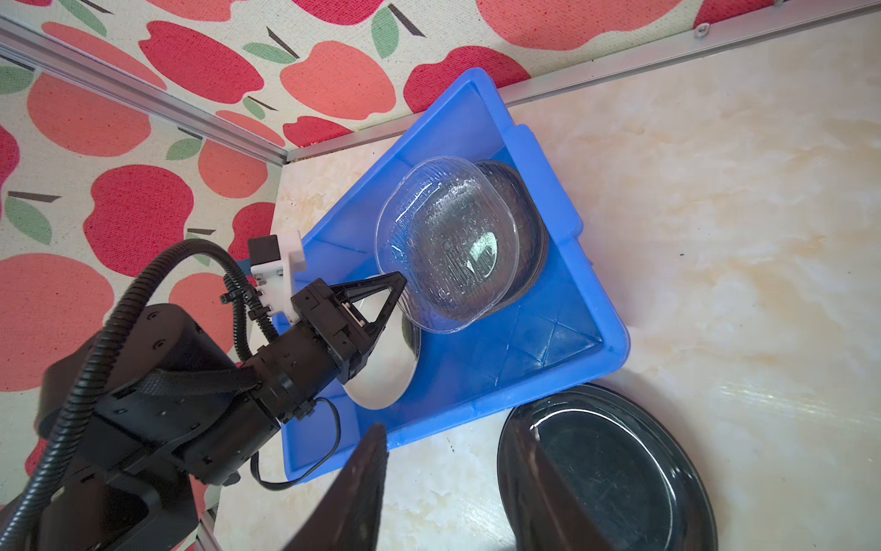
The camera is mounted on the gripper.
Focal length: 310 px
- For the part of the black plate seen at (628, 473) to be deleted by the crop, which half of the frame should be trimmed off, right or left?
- Right.
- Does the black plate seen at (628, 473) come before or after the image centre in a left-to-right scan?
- After.
